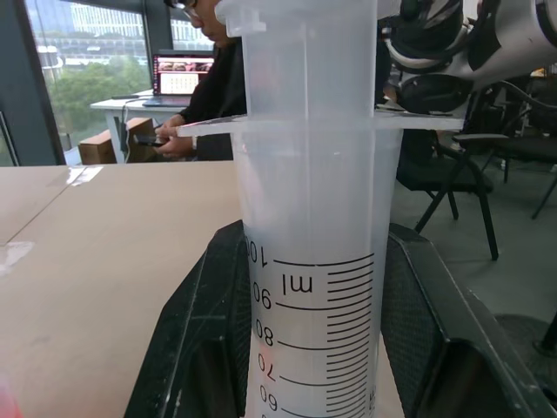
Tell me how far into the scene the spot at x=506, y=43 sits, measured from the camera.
264 millimetres from the camera.

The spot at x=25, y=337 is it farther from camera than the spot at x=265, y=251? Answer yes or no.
Yes

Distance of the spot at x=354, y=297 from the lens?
I'd say 77 millimetres.

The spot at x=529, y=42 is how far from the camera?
Close to 254 millimetres.

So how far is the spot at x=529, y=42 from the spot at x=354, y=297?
approx 287 millimetres

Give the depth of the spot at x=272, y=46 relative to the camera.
The camera is 68 millimetres from the spot at x=272, y=46.

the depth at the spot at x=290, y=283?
I'd estimate 75 millimetres.

